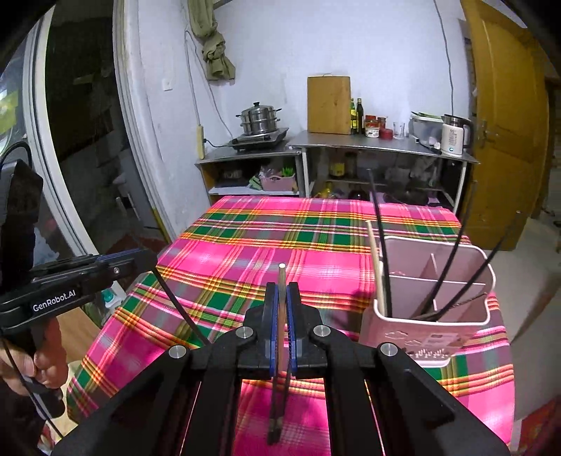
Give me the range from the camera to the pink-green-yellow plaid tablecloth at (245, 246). 48.3 centimetres
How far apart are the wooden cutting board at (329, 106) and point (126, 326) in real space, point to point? 161.6 centimetres
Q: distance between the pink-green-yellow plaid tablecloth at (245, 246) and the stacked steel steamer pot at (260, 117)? 110.2 centimetres
